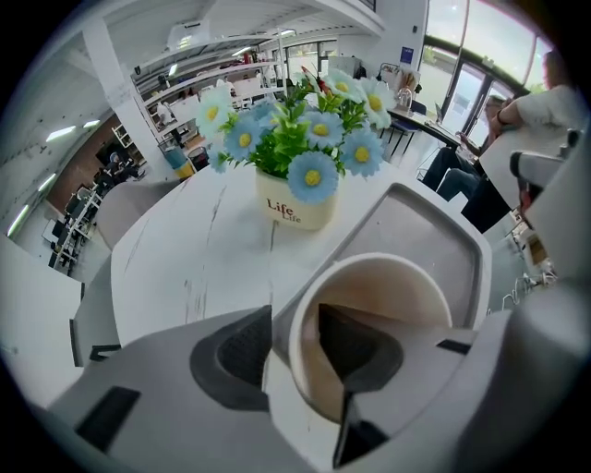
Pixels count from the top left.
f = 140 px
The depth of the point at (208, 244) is 20 centimetres.
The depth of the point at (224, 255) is 19 centimetres.
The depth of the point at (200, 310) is 15 centimetres.
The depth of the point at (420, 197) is 20 centimetres.
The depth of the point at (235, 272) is 18 centimetres.
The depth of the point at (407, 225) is 19 centimetres.
